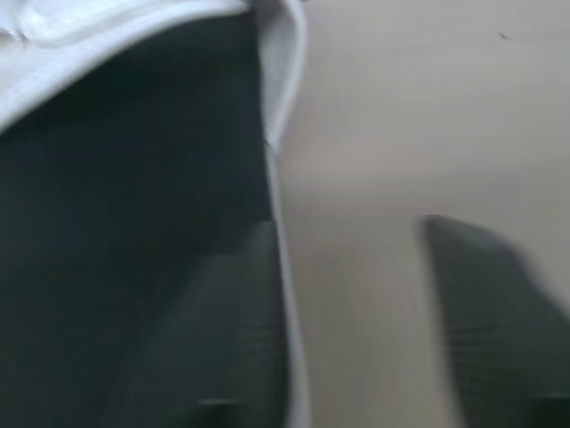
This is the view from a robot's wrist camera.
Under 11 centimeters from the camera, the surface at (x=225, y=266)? yes
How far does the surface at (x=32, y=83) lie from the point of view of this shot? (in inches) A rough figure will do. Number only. 5
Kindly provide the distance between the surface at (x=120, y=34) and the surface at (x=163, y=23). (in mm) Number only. 11
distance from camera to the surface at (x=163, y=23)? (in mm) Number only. 136
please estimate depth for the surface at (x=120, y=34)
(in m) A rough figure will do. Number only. 0.13
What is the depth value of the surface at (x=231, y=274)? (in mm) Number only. 77
